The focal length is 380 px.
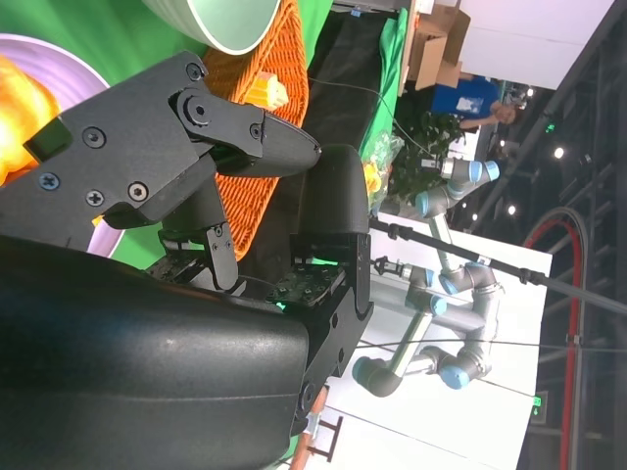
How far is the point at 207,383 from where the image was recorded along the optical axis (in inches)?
3.06

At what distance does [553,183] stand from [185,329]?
564.0 centimetres

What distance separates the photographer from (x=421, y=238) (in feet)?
3.15

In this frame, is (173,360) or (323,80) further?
(323,80)

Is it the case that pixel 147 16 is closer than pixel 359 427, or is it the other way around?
pixel 147 16

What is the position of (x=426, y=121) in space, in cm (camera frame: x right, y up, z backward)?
(125.0, 129.6, -438.1)

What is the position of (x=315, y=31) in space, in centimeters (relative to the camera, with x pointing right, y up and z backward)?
(-0.4, 40.1, -75.0)

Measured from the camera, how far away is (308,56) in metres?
0.75

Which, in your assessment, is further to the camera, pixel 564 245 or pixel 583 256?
pixel 564 245

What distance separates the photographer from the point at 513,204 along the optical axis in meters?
5.53

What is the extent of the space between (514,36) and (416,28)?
26.73 inches

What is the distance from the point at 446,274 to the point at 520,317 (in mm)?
428

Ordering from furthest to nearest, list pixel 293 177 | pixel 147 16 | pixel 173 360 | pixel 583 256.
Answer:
pixel 583 256
pixel 293 177
pixel 147 16
pixel 173 360

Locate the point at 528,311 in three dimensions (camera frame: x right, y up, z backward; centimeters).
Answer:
(97.8, -36.2, -175.8)

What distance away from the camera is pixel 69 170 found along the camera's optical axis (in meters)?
0.08

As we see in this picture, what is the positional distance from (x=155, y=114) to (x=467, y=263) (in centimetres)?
179.5

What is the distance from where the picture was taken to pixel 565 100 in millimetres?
4801

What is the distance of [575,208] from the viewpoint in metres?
4.16

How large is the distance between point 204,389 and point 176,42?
0.40m

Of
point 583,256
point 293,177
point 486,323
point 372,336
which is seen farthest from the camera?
point 583,256

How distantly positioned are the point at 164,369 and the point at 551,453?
449.1cm

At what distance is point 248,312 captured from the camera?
0.09 metres

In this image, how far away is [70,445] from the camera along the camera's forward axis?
0.204 ft
